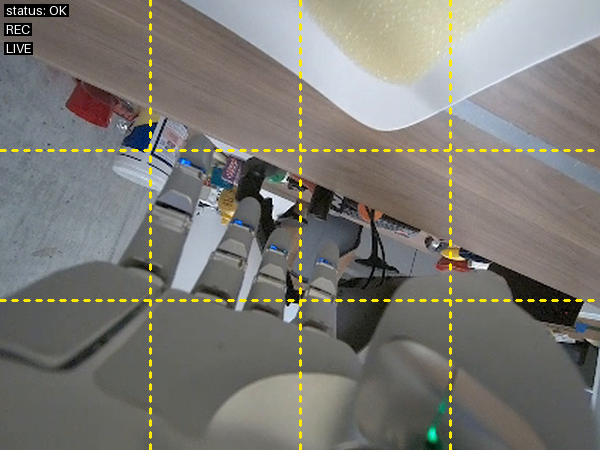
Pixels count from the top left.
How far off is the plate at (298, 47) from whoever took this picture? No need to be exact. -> about 194 mm
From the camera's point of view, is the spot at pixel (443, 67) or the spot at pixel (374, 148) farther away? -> the spot at pixel (374, 148)
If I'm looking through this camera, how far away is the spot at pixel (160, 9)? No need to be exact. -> about 233 mm
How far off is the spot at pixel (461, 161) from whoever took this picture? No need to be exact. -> about 269 mm
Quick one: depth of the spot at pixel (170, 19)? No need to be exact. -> about 239 mm
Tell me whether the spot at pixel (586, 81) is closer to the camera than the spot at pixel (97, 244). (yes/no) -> yes
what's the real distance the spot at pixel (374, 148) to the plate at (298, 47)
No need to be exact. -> about 134 mm
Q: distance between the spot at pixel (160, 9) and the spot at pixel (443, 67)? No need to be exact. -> about 195 mm
